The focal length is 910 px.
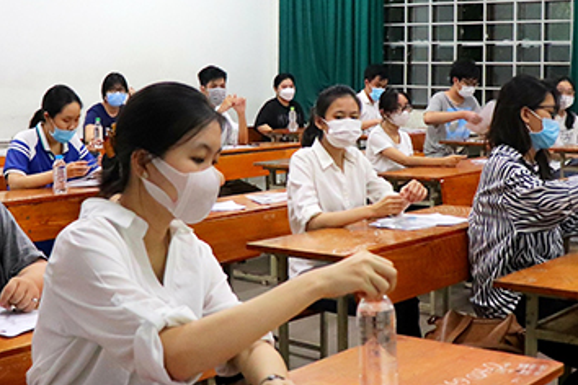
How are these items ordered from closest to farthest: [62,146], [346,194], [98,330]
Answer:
[98,330] < [346,194] < [62,146]

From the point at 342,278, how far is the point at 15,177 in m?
3.28

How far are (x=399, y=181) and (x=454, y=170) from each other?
1.08 ft

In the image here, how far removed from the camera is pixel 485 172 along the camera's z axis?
284cm

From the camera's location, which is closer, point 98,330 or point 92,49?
point 98,330

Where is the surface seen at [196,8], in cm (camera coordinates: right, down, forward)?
(-87, -174, 875)

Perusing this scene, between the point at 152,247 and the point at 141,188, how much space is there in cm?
11

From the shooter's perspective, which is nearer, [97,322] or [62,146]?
[97,322]

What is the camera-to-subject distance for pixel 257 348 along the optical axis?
1.59 meters

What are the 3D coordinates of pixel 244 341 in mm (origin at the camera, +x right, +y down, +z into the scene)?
(-68, 228, 1400)

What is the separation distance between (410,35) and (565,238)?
18.5 feet

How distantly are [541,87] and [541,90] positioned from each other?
0.02m

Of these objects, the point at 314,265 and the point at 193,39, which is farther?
the point at 193,39

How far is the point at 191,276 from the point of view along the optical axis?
1.63m

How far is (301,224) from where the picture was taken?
338 cm

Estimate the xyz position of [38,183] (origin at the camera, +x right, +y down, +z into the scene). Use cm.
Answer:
(-116, -4, 436)

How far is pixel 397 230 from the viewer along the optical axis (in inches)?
125

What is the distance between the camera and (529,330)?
7.80ft

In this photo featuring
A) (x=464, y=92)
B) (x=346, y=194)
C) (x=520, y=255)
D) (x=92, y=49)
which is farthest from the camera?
(x=92, y=49)

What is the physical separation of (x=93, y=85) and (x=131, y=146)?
21.5 ft

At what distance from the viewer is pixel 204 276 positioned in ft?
5.46

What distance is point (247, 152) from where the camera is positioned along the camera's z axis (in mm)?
6587

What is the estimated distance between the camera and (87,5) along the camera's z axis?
7.87 metres
